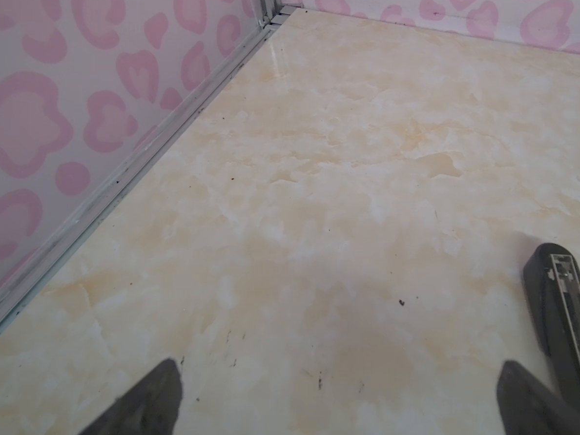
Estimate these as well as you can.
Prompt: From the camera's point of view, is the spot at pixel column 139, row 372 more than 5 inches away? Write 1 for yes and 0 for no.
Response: 1

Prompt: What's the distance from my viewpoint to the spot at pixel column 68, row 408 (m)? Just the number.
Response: 0.24

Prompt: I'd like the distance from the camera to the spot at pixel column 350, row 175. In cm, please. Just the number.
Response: 30

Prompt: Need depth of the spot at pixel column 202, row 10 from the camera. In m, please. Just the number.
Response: 0.45

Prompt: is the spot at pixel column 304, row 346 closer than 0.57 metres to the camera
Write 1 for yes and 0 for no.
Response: 1

